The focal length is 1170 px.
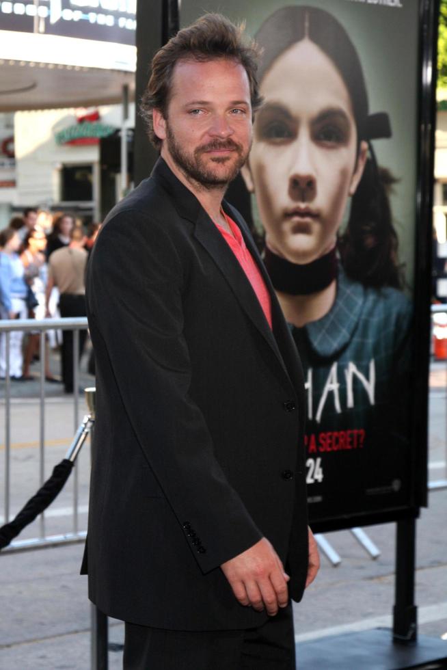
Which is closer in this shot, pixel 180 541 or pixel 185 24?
pixel 180 541

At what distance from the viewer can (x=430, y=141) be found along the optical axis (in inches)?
172

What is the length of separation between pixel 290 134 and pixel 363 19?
55cm

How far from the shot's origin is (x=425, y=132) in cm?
436

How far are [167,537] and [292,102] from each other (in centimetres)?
194

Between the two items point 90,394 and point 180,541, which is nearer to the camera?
point 180,541

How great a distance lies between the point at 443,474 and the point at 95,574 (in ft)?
20.6

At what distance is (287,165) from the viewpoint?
3973 millimetres

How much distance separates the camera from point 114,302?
2393 millimetres

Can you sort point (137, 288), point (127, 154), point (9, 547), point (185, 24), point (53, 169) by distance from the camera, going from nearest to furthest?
point (137, 288)
point (185, 24)
point (9, 547)
point (127, 154)
point (53, 169)

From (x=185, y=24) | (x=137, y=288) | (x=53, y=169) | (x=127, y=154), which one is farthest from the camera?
(x=53, y=169)

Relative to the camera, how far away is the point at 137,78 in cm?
362

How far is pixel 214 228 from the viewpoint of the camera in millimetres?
2588

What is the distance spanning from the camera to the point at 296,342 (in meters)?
4.09

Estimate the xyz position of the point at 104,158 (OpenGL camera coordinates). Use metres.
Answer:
(-1.68, 2.49, -16.56)

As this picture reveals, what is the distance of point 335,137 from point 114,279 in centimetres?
187

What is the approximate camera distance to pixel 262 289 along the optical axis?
2764 millimetres

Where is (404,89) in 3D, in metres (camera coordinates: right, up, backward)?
(0.67, 0.90, -4.29)

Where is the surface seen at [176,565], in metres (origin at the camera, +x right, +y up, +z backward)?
(-0.10, -0.49, -2.48)

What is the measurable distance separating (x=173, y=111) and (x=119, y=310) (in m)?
0.51

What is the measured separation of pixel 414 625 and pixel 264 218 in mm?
1816

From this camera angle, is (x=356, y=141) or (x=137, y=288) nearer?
(x=137, y=288)

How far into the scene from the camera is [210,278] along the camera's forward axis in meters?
2.49
